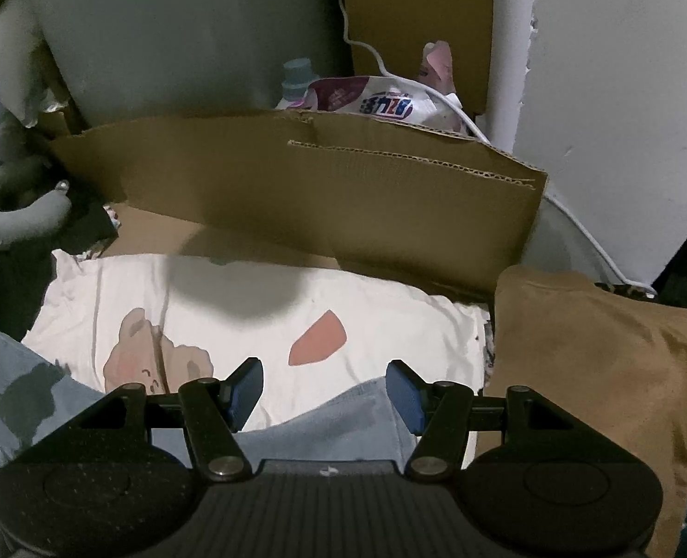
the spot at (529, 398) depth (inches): 3
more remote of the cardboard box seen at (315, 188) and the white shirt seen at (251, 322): white shirt
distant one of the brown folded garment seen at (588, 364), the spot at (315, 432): spot at (315, 432)
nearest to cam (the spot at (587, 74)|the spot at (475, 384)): spot at (587, 74)
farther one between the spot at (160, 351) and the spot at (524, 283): spot at (160, 351)
